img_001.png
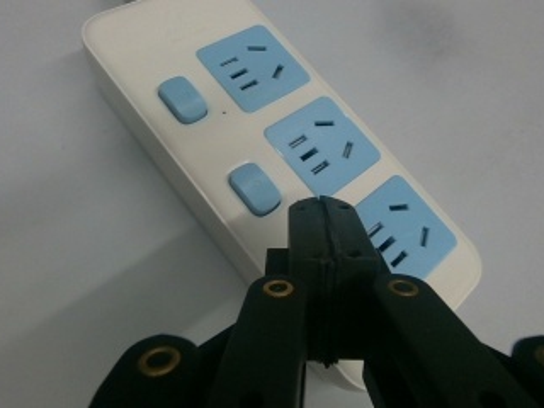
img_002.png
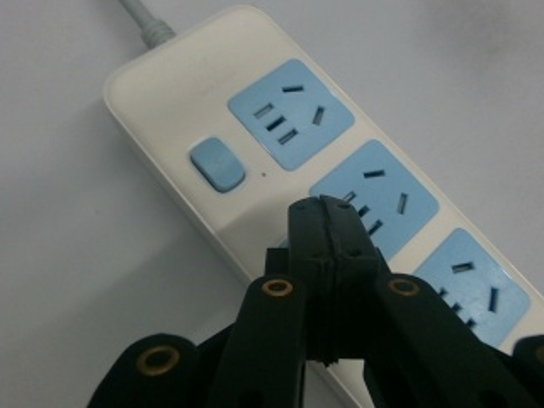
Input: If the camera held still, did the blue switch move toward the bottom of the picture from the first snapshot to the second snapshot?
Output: Yes
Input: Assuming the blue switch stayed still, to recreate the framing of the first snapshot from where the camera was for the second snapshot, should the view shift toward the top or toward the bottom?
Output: Toward the bottom
